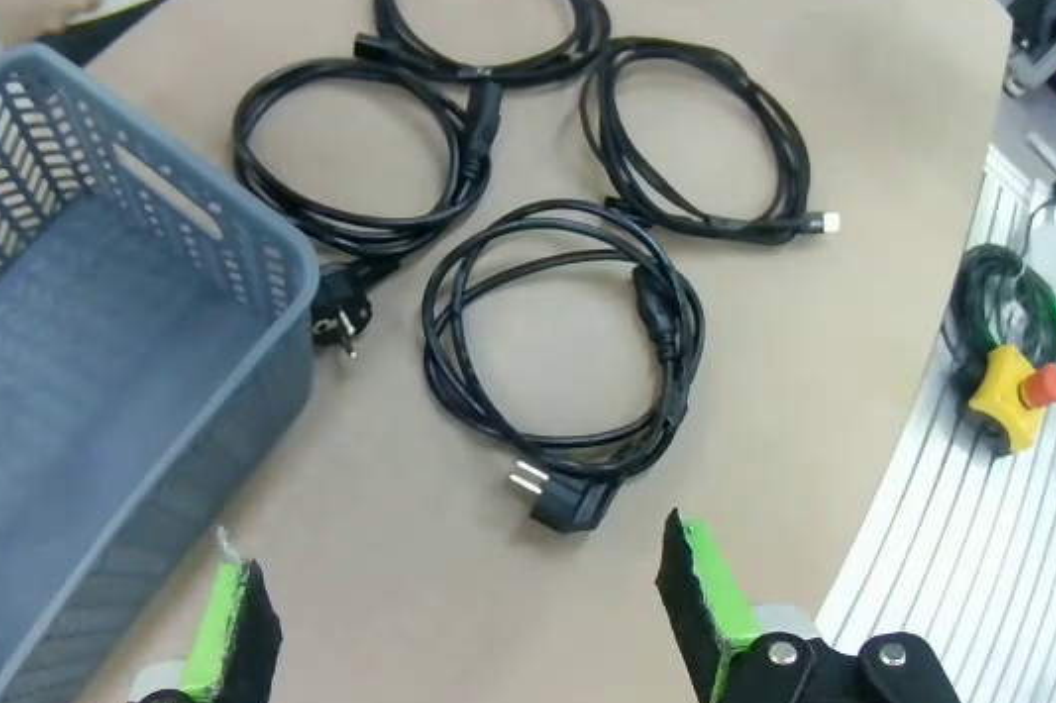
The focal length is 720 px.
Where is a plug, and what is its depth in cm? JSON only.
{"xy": [571, 505], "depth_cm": 34.3}
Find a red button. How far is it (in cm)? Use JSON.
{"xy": [1043, 389], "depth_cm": 51.8}
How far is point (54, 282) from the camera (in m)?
0.370
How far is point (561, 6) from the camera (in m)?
0.491
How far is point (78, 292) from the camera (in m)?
0.371
